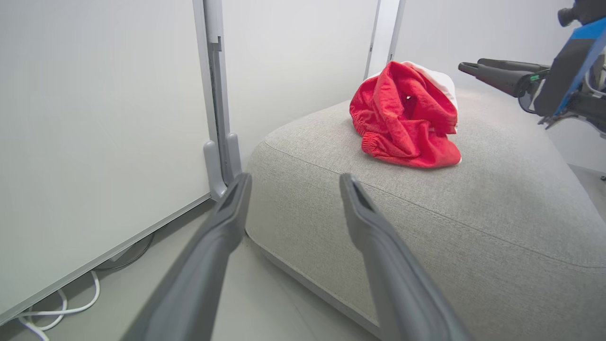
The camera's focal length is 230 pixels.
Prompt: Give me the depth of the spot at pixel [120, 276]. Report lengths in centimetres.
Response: 53.0 cm.

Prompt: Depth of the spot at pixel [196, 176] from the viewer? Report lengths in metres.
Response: 0.642 m.

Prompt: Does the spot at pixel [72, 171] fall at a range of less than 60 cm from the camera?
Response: Yes.

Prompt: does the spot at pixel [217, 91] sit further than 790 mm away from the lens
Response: No.

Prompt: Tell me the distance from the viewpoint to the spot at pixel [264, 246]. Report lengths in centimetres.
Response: 48.4 cm.

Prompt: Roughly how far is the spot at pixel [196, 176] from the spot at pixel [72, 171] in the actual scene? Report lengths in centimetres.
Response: 27.0 cm.

